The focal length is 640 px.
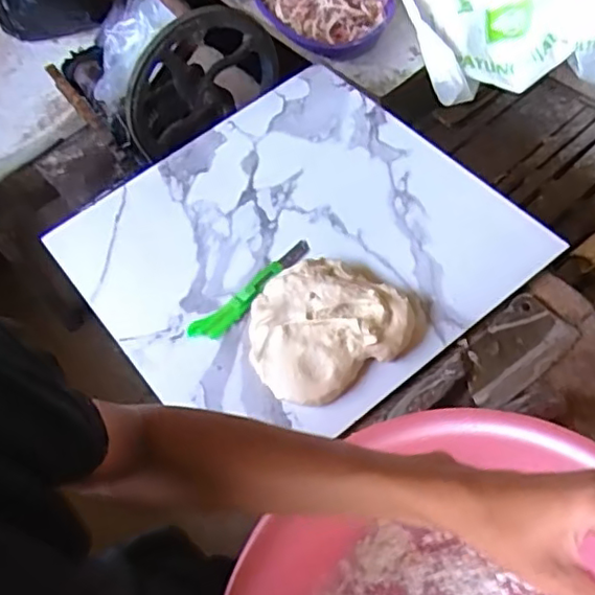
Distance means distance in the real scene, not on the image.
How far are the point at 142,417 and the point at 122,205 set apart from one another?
1.673ft

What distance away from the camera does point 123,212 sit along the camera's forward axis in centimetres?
87.1

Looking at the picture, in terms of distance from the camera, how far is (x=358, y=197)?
835 mm

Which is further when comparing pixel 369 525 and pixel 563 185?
pixel 563 185

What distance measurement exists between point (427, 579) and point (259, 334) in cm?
30.8

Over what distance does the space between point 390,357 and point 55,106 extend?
95.8cm

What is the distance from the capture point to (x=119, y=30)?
3.177ft

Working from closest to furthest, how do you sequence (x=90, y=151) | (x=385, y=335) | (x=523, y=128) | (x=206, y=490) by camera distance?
(x=206, y=490) → (x=385, y=335) → (x=90, y=151) → (x=523, y=128)

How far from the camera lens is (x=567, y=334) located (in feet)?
2.35

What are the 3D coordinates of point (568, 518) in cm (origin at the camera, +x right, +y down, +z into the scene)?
(14.7, 12.0, 33.6)

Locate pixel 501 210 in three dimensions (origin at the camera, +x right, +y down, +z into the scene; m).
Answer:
(0.256, -0.107, 0.800)

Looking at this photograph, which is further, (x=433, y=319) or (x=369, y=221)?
(x=369, y=221)

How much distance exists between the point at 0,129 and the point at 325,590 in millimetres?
1130

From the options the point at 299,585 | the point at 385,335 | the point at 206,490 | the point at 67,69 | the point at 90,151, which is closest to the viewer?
the point at 206,490

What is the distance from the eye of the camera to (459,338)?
72.5 cm

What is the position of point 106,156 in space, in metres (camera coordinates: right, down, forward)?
(-0.342, -0.252, 1.194)

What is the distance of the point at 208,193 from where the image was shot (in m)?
0.87

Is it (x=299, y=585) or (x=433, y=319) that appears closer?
(x=299, y=585)

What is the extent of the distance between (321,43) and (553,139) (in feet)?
1.72

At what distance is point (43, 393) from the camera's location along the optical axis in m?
0.35

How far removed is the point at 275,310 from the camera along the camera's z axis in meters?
0.72

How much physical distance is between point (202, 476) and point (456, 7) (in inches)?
43.10

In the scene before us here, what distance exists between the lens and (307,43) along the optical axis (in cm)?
125.4
